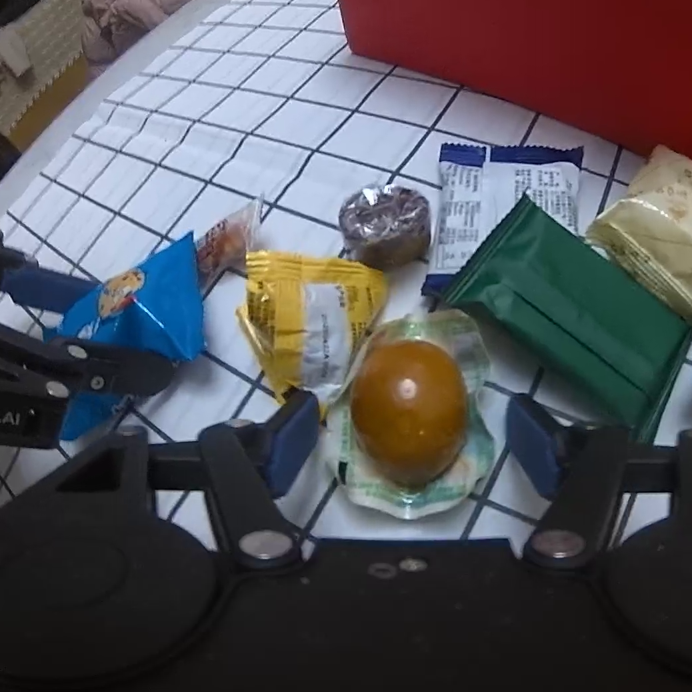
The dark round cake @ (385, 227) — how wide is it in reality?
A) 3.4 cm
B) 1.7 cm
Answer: A
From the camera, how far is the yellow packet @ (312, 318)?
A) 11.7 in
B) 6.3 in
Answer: B
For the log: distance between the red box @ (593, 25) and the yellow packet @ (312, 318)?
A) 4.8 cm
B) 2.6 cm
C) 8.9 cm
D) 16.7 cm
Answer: D
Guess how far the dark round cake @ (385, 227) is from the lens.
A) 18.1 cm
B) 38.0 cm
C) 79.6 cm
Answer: A
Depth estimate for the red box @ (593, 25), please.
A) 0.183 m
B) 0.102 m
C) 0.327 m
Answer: A
